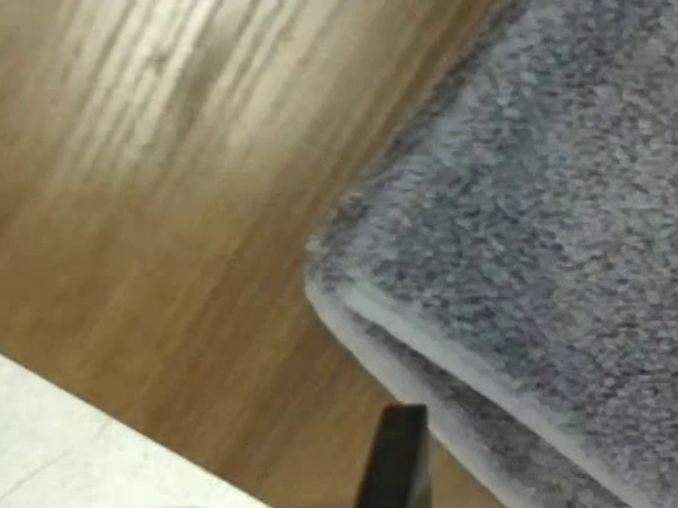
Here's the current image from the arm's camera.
Looking through the camera, the spot at pixel x=580, y=375 is about 8.5 inches away.
Looking through the camera, the spot at pixel x=610, y=119 is about 7.8 inches away.
Looking through the camera, the spot at pixel x=595, y=103 is about 7.8 inches away.
Looking through the camera, the spot at pixel x=65, y=370 is about 10.1 inches away.
